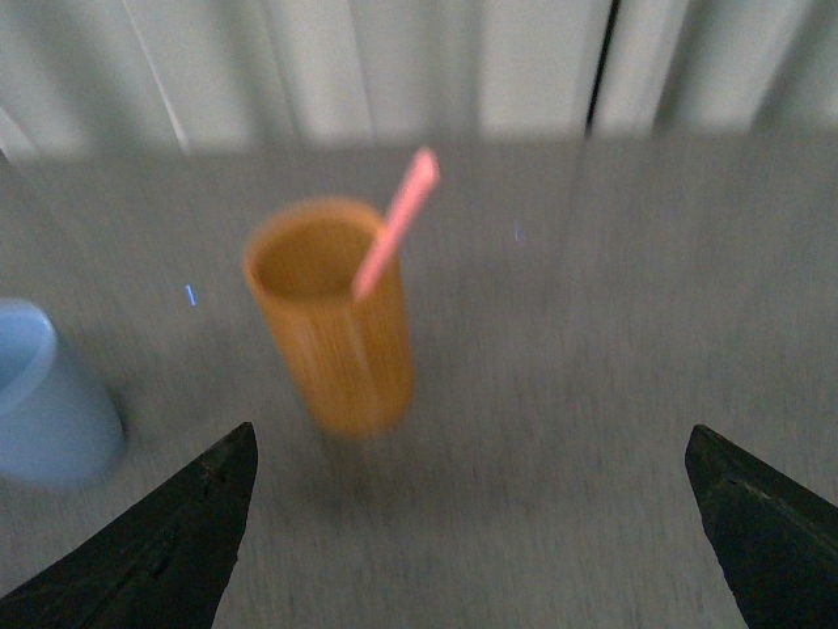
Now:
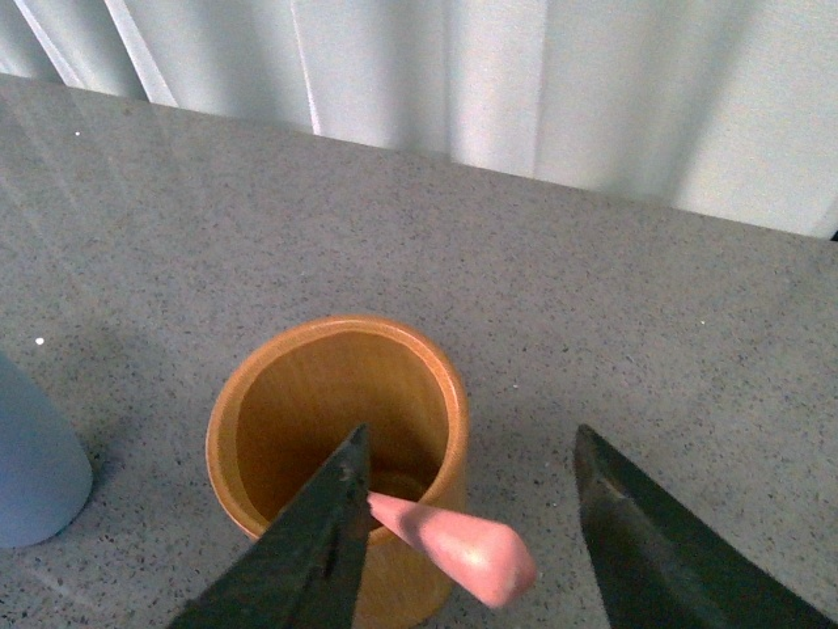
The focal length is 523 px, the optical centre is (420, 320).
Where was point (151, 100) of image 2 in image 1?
[6, 153]
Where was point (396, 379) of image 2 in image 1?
[341, 249]
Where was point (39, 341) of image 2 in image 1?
hidden
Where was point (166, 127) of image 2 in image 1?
[37, 172]
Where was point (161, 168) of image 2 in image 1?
[51, 206]
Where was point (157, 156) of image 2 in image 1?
[42, 197]
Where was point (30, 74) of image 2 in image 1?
out of view
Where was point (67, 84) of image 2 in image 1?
out of view
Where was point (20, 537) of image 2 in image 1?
[91, 472]
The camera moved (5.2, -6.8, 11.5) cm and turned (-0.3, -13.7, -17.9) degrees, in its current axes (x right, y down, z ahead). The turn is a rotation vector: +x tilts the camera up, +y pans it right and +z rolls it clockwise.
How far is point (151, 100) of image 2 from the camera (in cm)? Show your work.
Same point in image 1: (6, 153)
Lens distortion: small
Without the rotation = (6, 153) rotated by (0.3, 13.7, 17.9) degrees = (237, 85)
Disparity in x = 237 - 151 = 86 px
Pixels from centre = 237 - 420 = -183 px
Depth = (focal length × move right - pixels from centre × move ahead) / disparity = (523 × 5.2 - (-183) × 11.5) / 86 = (2719.6 - (-2104.5)) / 86 = 4824.1 / 86 = 56.1 cm
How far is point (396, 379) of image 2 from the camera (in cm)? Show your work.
Same point in image 1: (341, 249)
Lens distortion: small
Without the rotation = (341, 249) rotated by (0.3, 13.7, 17.9) degrees = (491, 245)
Disparity in y = 245 - 379 = -134 px
Pixels from centre = 245 - 320 = -75 px
Depth = (focal length × move down - pixels from centre × move ahead) / disparity = (523 × (-6.8) - (-75) × 11.5) / (-134) = (-3556.4 - (-862.5)) / (-134) = -2693.9 / (-134) = 20.1 cm
